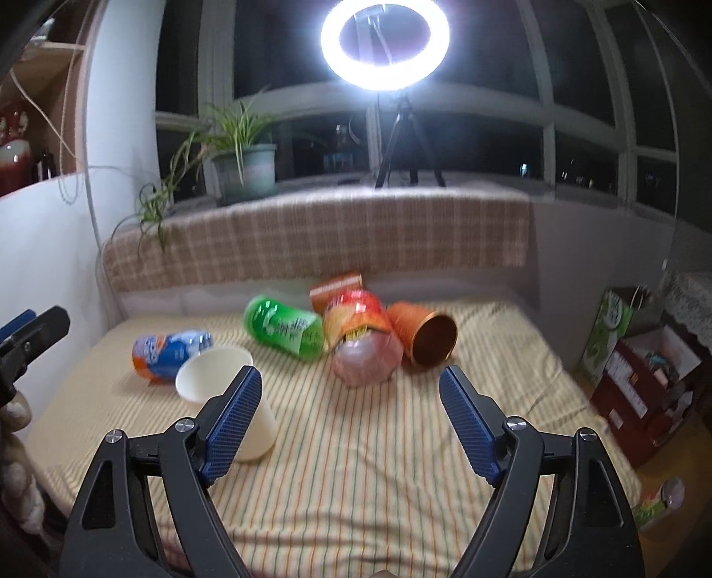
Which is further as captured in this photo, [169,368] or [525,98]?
[525,98]

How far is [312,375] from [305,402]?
46mm

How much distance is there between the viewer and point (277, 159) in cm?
107.8

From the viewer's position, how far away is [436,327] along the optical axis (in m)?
0.326

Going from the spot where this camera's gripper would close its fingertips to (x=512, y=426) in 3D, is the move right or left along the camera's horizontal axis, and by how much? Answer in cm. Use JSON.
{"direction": "right", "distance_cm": 4.9}

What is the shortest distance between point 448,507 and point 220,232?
493 millimetres

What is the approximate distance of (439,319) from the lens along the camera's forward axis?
315 millimetres

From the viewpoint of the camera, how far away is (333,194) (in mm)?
423

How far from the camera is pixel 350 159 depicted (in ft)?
3.489

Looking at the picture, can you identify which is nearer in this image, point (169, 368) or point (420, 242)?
point (169, 368)

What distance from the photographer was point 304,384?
0.309 meters

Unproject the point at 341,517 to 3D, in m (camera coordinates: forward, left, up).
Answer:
(0.159, 0.007, -0.170)

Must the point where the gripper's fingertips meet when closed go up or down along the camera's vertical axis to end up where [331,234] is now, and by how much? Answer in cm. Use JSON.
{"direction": "up", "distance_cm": 13.3}

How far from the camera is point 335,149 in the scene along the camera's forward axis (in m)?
1.049

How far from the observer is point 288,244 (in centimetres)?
43.3

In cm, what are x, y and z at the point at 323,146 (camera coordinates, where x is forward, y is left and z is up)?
(104.6, 11.9, 63.8)

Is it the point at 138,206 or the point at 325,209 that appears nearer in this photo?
the point at 325,209

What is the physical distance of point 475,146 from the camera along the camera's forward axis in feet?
3.233

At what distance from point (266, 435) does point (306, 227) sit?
0.311 meters

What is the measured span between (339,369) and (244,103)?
1.188 meters

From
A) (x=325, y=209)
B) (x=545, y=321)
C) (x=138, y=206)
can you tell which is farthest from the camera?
(x=138, y=206)

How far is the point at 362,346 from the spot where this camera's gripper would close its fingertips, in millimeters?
141

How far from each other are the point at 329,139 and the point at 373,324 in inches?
40.43

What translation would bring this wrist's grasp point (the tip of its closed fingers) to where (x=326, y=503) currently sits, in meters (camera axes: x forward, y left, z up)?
(0.045, 0.021, -0.131)

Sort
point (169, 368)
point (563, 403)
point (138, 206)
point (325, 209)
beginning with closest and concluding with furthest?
point (563, 403) < point (169, 368) < point (325, 209) < point (138, 206)

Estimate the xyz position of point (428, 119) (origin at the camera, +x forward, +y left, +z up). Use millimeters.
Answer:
(947, -327, 741)

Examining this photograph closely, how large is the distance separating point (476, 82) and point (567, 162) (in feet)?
2.003
